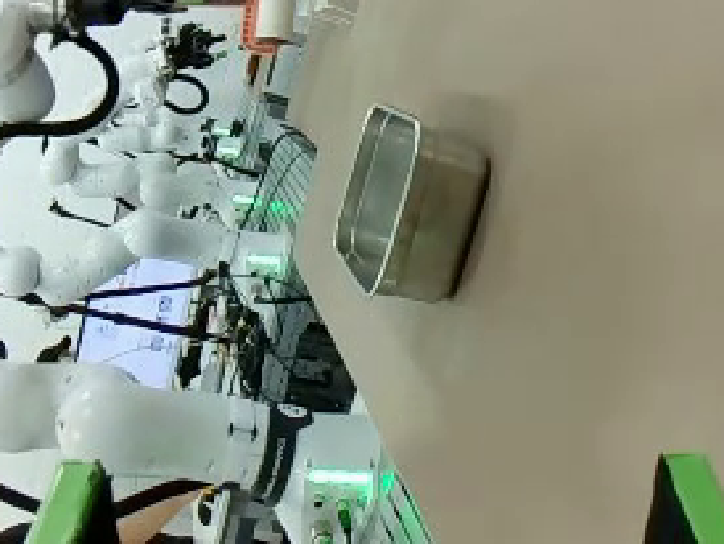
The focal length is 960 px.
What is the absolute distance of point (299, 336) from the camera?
224.1cm

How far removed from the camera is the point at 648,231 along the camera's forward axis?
1.402 feet

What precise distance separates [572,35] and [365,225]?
0.286 metres

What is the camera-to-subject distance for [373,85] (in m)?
1.044

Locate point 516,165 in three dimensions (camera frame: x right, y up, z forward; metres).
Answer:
(0.098, 0.067, 0.595)

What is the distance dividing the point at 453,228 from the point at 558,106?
118 mm

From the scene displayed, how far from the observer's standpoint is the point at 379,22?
107.9 cm

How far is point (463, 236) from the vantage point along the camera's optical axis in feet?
2.087

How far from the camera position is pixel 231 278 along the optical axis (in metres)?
2.362

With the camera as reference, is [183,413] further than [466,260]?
Yes

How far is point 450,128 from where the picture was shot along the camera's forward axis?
2.447ft

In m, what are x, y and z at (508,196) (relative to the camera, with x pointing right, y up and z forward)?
(0.092, 0.047, 0.596)

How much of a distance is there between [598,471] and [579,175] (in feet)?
0.548

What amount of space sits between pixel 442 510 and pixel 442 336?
0.130 metres

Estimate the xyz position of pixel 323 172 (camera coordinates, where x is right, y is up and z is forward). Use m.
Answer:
(-0.048, 0.124, 1.193)

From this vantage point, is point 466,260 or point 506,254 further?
point 466,260

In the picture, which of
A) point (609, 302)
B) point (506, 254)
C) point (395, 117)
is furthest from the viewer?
point (395, 117)

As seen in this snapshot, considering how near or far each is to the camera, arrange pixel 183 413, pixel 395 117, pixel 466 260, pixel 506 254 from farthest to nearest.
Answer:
pixel 183 413 > pixel 395 117 > pixel 466 260 > pixel 506 254

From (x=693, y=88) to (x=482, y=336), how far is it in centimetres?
23.2

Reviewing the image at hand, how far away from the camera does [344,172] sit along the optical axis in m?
1.082

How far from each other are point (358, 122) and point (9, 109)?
1.547 ft

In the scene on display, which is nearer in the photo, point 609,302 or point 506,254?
point 609,302

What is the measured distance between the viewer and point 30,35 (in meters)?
1.157
